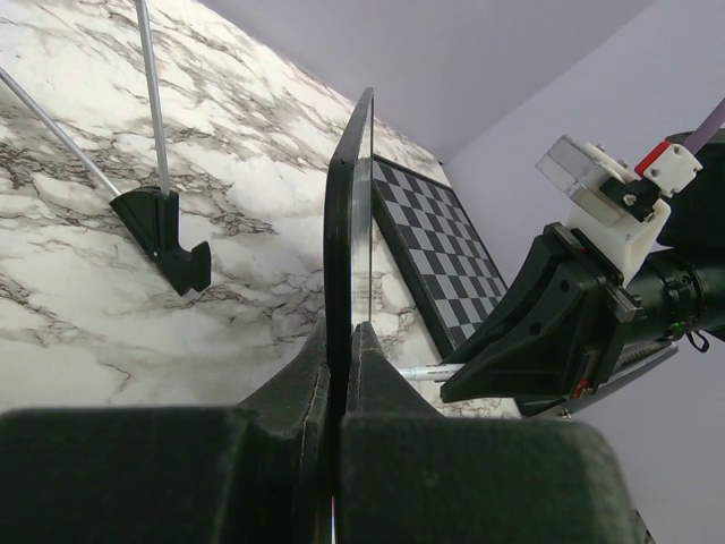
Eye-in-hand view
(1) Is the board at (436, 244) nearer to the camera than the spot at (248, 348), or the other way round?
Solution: the spot at (248, 348)
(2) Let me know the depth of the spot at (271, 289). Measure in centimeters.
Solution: 35.5 centimeters
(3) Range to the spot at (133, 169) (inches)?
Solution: 12.3 inches
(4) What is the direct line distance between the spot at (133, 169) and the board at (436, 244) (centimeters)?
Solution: 40.7 centimeters
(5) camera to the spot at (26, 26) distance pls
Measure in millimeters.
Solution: 305 millimeters
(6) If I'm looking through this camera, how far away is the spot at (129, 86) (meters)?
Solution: 0.353 meters
